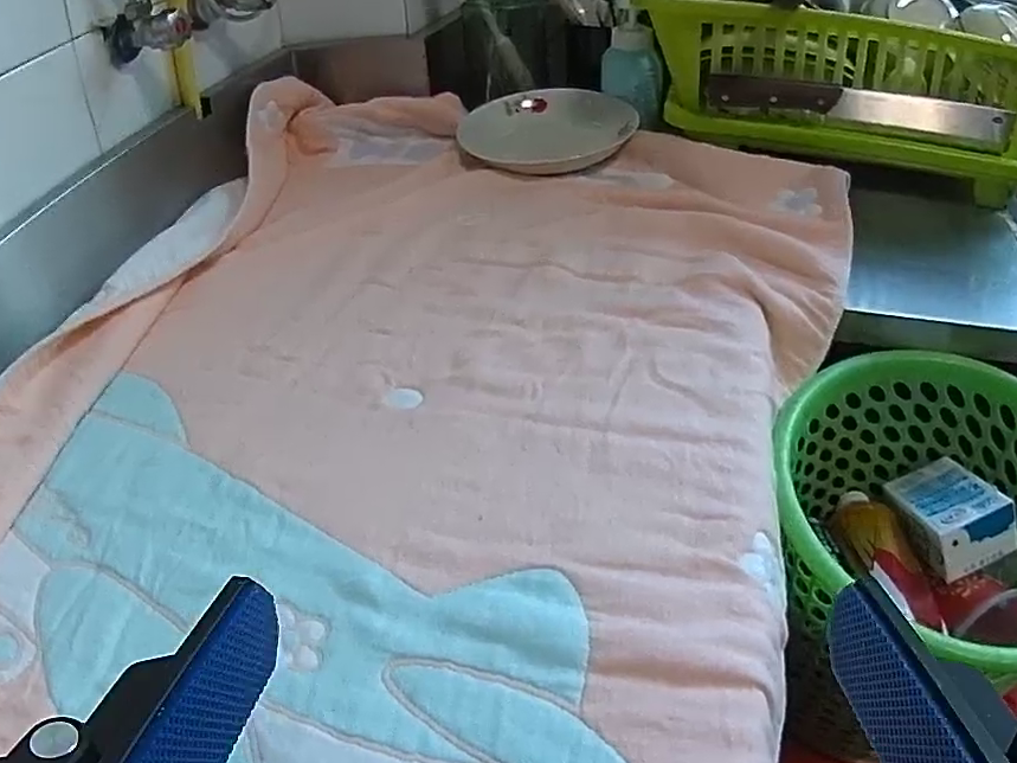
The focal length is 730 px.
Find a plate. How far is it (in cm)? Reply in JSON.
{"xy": [548, 132], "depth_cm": 72.8}
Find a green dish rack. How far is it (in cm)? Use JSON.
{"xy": [844, 33], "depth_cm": 56.4}
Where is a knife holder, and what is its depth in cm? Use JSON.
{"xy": [535, 34], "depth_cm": 78.7}
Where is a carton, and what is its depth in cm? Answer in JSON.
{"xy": [951, 526], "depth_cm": 44.2}
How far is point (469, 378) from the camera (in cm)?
44.6
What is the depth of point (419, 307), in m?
0.508
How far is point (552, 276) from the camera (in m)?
0.530
